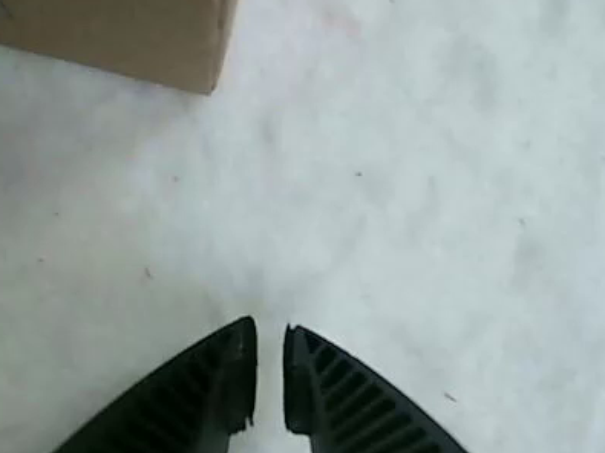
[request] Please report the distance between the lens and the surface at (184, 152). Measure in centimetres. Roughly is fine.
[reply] The depth is 16 cm.
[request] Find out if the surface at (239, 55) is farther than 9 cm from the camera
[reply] yes
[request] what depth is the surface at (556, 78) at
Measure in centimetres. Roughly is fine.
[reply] Roughly 18 cm.
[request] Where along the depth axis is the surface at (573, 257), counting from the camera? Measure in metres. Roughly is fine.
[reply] The depth is 0.18 m.
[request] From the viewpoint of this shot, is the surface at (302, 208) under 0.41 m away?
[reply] yes
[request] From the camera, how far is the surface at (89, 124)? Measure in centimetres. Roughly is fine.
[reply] The camera is 16 cm from the surface at (89, 124).
